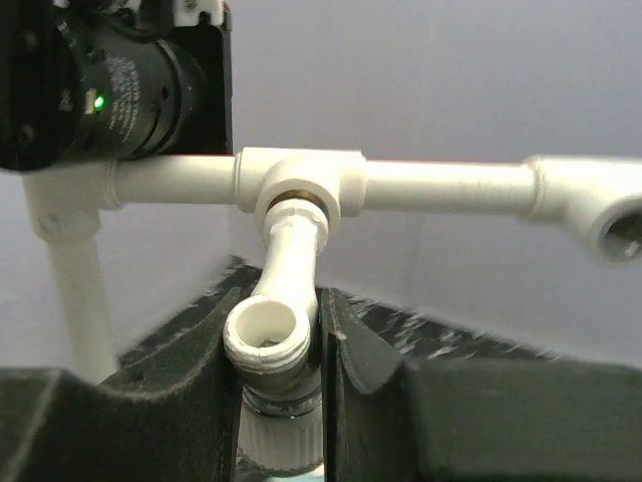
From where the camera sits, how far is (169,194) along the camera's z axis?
0.21m

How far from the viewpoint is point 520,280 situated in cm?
70.3

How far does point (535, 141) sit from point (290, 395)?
2.055 ft

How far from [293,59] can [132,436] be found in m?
0.75

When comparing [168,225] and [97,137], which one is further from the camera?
[168,225]

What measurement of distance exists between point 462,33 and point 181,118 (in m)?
0.54

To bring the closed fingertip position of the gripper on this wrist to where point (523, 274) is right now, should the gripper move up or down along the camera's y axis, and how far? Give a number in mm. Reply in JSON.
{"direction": "down", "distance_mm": 34}

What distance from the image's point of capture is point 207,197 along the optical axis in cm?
21.4

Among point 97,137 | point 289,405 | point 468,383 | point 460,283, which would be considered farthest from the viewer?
point 460,283

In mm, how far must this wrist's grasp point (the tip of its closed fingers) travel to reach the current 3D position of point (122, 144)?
88

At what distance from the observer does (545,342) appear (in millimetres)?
720

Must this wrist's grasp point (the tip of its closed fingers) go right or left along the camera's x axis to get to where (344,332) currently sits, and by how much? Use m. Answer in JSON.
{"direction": "right", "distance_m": 0.018}

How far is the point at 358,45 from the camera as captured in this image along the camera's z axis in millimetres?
674

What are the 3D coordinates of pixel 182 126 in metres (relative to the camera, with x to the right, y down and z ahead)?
(-0.066, -0.055, 0.206)

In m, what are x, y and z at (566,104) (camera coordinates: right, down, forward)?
(0.328, -0.182, 0.590)

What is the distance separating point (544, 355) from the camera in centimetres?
70.3

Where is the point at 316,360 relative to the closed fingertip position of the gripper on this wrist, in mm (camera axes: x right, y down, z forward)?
(11, 12, -37)

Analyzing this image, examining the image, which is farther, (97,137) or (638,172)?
(638,172)

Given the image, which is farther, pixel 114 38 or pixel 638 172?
pixel 638 172

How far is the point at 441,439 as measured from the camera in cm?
3.2

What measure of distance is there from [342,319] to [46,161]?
11.0 cm

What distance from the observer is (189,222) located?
2.679ft

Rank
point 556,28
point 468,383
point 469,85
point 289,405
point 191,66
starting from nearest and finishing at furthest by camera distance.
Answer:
point 468,383 → point 289,405 → point 191,66 → point 556,28 → point 469,85

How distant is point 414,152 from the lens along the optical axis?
27.56 inches

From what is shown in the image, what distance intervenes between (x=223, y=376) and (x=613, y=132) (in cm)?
65.7

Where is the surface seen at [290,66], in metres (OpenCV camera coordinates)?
(-0.052, -0.294, 0.735)

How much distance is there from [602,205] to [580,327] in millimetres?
589
